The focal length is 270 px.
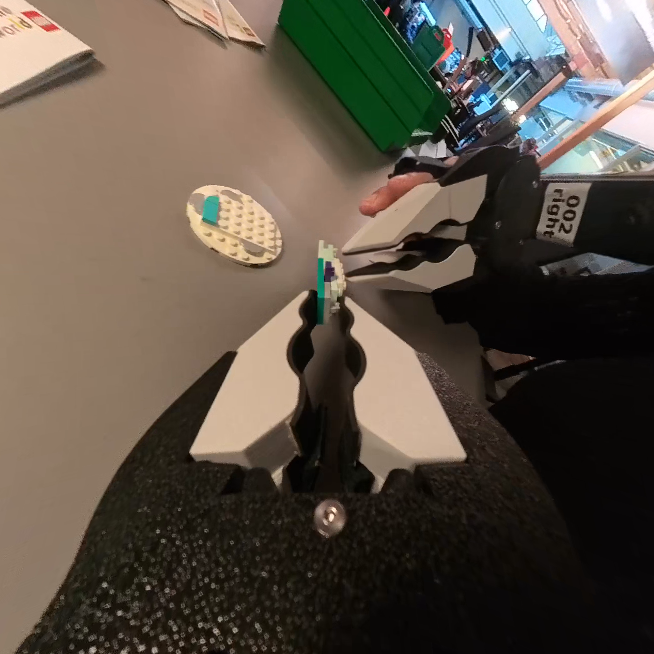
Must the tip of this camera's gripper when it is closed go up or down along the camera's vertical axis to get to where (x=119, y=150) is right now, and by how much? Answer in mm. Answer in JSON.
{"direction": "up", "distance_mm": 86}

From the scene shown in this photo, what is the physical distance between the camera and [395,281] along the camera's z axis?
6.35 inches

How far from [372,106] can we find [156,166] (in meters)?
0.410

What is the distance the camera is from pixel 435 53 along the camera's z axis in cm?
298.6

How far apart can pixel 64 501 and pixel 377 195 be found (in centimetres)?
21.2

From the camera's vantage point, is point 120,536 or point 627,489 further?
point 627,489

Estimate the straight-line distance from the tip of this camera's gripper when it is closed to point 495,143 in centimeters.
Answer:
231.7

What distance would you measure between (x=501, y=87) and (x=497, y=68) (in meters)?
0.293

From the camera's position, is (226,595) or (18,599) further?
(18,599)

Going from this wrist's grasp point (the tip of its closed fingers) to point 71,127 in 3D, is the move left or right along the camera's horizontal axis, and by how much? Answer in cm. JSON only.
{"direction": "left", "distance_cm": 13.6}

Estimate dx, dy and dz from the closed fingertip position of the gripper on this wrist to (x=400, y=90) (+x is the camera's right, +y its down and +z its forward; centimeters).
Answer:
(10.9, -33.6, 25.5)

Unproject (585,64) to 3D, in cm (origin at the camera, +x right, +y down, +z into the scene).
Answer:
(420.0, -427.7, 446.6)

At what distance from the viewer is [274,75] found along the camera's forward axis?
0.341 m

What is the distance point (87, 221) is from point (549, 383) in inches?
14.55

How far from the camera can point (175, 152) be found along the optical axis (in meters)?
0.184

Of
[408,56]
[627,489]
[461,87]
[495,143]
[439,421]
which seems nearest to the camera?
[439,421]

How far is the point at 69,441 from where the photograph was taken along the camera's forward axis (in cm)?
9.4

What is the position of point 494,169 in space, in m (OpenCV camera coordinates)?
(0.102, -0.097, 0.168)

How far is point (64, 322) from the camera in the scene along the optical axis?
0.108 m

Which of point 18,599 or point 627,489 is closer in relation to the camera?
point 18,599

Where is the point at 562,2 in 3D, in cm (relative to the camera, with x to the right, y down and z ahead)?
(344.2, -475.4, 401.6)

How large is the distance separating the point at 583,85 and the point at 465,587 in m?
7.576

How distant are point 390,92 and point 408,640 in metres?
0.554

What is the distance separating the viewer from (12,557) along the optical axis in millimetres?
77

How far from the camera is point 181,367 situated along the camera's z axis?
4.97 inches

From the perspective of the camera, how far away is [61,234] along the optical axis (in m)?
0.120

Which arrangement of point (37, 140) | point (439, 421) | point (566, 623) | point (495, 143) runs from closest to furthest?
1. point (566, 623)
2. point (439, 421)
3. point (37, 140)
4. point (495, 143)
